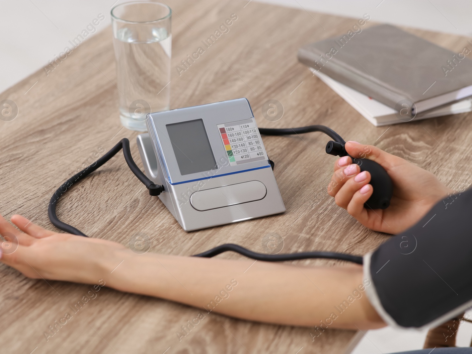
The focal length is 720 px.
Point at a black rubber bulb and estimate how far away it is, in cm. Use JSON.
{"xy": [375, 177], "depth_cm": 65.7}
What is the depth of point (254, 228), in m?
0.659
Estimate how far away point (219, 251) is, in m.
0.626
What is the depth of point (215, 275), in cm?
58.2
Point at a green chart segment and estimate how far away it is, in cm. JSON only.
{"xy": [242, 141], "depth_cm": 68.4}
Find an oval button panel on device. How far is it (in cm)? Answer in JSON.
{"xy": [227, 195], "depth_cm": 66.8}
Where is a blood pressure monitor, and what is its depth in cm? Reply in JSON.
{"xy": [209, 164], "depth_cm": 67.0}
